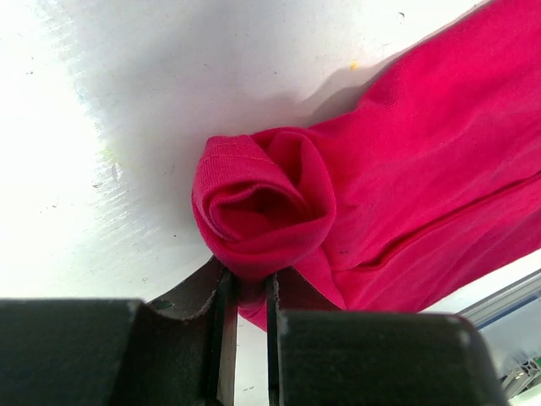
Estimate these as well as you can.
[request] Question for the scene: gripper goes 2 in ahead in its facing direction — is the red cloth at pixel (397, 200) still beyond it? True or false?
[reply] False.
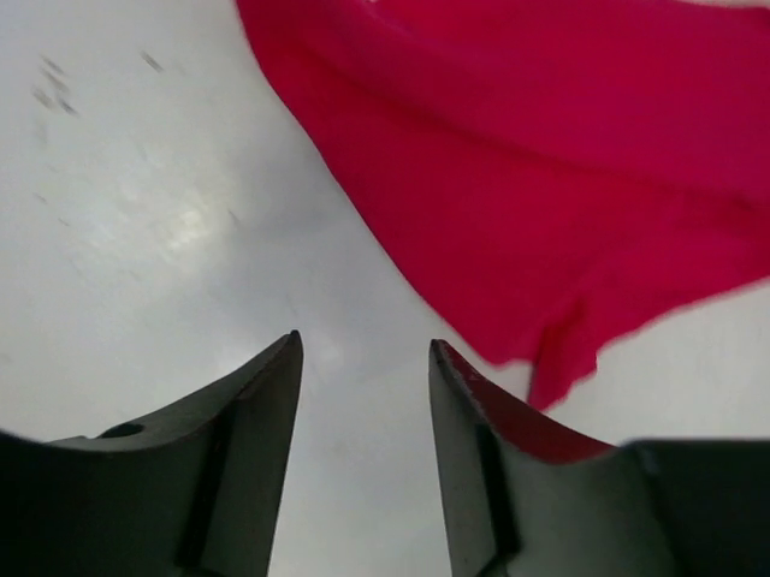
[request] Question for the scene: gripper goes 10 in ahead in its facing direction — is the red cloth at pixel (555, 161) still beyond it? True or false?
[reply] False.
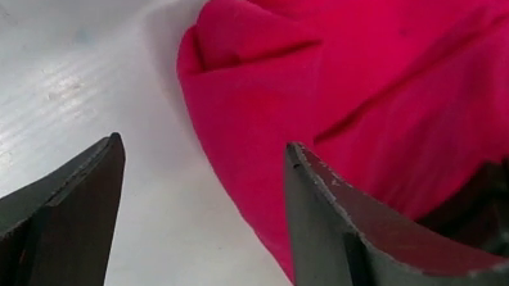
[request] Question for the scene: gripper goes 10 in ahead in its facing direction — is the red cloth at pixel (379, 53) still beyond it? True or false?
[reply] False.
